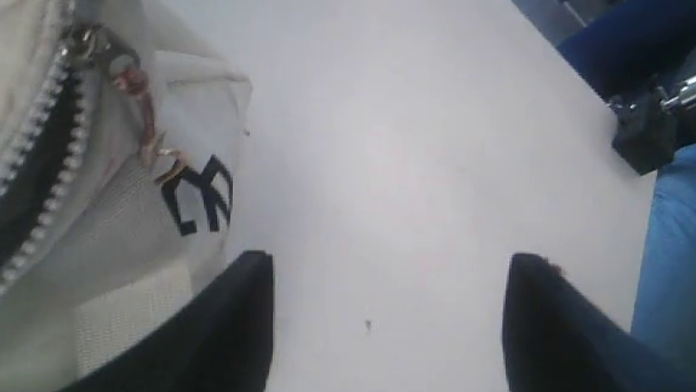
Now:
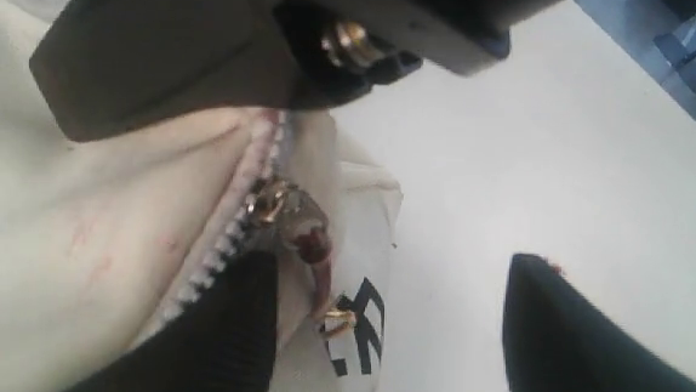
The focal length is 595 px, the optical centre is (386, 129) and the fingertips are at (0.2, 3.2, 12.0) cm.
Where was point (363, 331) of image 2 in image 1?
[210, 196]
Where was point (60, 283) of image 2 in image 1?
out of view
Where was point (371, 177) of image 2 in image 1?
[217, 69]
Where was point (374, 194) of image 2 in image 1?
[221, 84]
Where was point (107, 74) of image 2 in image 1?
out of view
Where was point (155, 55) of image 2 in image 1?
out of view
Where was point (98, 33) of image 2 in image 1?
out of view
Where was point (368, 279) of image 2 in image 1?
[215, 156]
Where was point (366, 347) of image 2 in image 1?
[214, 210]
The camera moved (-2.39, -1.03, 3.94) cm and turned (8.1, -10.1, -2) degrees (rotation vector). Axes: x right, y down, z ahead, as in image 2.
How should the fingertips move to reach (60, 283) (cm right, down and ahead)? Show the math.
Match in image 1: out of view, so can't triangulate
Depth ≈ 11.6 cm
Right of the camera = (x - centre x) · depth / focal length = (60 - 386) · 11.6 / 595 = -6.4 cm
Down from the camera = (y - centre y) · depth / focal length = (283 - 129) · 11.6 / 595 = 3.0 cm
From the fingertips = (right, down, depth) - fingertips = (-6.4, 3.0, 11.6) - (0.2, 3.2, 12.0) = (-6.6, -0.2, -0.4) cm
Would the fingertips close on that exact spot? no
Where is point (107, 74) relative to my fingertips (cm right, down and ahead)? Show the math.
Match in image 1: out of view, so can't triangulate
Depth ≈ 10.8 cm
Right of the camera = (x - centre x) · depth / focal length = (107 - 386) · 10.8 / 595 = -5.1 cm
Down from the camera = (y - centre y) · depth / focal length = (74 - 129) · 10.8 / 595 = -1.0 cm
From the fingertips = (right, down, depth) - fingertips = (-5.1, -1.0, 10.8) - (0.2, 3.2, 12.0) = (-5.3, -4.2, -1.2) cm
Would the fingertips close on that exact spot? no
